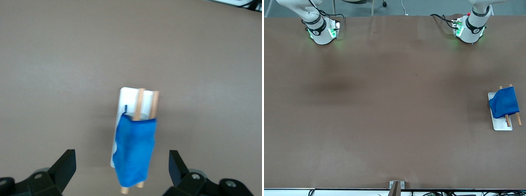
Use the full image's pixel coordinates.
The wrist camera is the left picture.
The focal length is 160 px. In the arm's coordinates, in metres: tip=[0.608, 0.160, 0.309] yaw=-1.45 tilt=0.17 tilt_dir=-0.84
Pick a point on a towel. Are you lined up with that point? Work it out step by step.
Towel: pixel (135, 152)
Where the gripper would land: (114, 121)
Error right in the picture ≈ 0.042 m
Error up in the picture ≈ -0.053 m
Picture right, in the arm's axes = (cos(yaw), sin(yaw)) = (cos(-1.45), sin(-1.45)) = (0.121, -0.993)
Picture up, in the arm's axes = (-sin(yaw), cos(yaw)) = (0.993, 0.121)
Move = error right * picture right + error up * picture up = 0.042 * (0.121, -0.993) + (-0.053) * (0.993, 0.121) = (-0.048, -0.048) m
New position = tip + move = (0.608, 0.160) + (-0.048, -0.048) = (0.560, 0.112) m
Length of the move = sqrt((-0.048)^2 + (-0.048)^2) = 0.068 m
Lined up (within 0.02 m)? 0.068 >= 0.02, so no
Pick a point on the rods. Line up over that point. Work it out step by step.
Rods: pixel (155, 105)
Where the gripper would land: (114, 121)
Error right in the picture ≈ 0.095 m
Error up in the picture ≈ 0.049 m
Picture right, in the arm's axes = (cos(yaw), sin(yaw)) = (cos(-1.45), sin(-1.45)) = (0.121, -0.993)
Picture up, in the arm's axes = (-sin(yaw), cos(yaw)) = (0.993, 0.121)
Move = error right * picture right + error up * picture up = 0.095 * (0.121, -0.993) + 0.049 * (0.993, 0.121) = (0.060, -0.088) m
New position = tip + move = (0.608, 0.160) + (0.060, -0.088) = (0.668, 0.072) m
Length of the move = sqrt(0.060^2 + (-0.088)^2) = 0.107 m
Lined up before the move (within 0.02 m)? 0.107 >= 0.02, so no
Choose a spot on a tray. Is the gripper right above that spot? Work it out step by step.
Tray: pixel (128, 98)
Where the gripper would land: (114, 121)
Error right in the picture ≈ 0.043 m
Error up in the picture ≈ 0.069 m
Picture right, in the arm's axes = (cos(yaw), sin(yaw)) = (cos(-1.45), sin(-1.45)) = (0.121, -0.993)
Picture up, in the arm's axes = (-sin(yaw), cos(yaw)) = (0.993, 0.121)
Move = error right * picture right + error up * picture up = 0.043 * (0.121, -0.993) + 0.069 * (0.993, 0.121) = (0.074, -0.034) m
New position = tip + move = (0.608, 0.160) + (0.074, -0.034) = (0.682, 0.126) m
Length of the move = sqrt(0.074^2 + (-0.034)^2) = 0.081 m
Lined up (within 0.02 m)? 0.081 >= 0.02, so no
